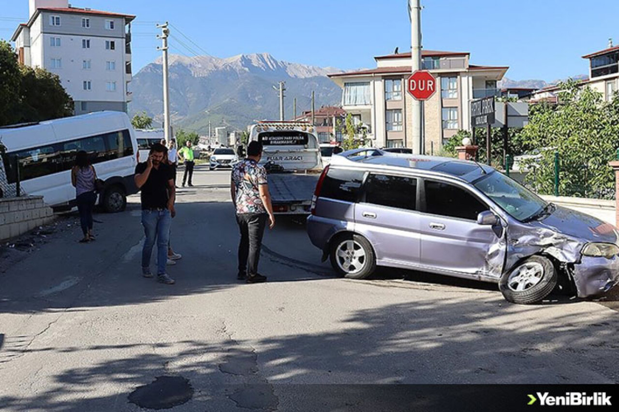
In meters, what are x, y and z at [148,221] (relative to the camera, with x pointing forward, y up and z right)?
(8.80, -0.21, -2.16)

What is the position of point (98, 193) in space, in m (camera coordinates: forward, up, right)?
(16.42, 0.30, -5.27)

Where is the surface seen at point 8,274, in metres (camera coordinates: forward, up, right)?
(9.52, -1.00, -4.36)

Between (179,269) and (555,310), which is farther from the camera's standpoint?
(179,269)

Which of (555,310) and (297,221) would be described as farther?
(297,221)

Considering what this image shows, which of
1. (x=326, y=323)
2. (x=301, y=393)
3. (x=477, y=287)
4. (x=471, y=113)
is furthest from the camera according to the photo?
(x=471, y=113)

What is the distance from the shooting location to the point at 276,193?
13734mm

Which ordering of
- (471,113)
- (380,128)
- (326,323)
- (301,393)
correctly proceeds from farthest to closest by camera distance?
(380,128) > (471,113) > (326,323) > (301,393)

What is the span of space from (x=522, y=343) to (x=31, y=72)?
42439 mm

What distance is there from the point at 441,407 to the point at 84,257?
25.1ft

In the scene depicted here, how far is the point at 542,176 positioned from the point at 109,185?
35.0ft

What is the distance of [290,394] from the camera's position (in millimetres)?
4875

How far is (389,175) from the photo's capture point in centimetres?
877

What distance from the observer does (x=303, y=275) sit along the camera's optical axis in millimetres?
9344

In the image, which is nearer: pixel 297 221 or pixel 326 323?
pixel 326 323

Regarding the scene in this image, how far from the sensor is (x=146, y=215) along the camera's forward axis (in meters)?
8.82

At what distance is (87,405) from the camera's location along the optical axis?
469 cm

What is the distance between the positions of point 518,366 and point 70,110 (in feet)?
159

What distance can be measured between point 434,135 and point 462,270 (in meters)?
54.9

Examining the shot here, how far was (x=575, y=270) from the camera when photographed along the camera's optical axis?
7355 millimetres

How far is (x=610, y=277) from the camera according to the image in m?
7.29

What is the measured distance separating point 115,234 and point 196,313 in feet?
21.6

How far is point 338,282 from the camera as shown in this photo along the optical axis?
28.9 feet
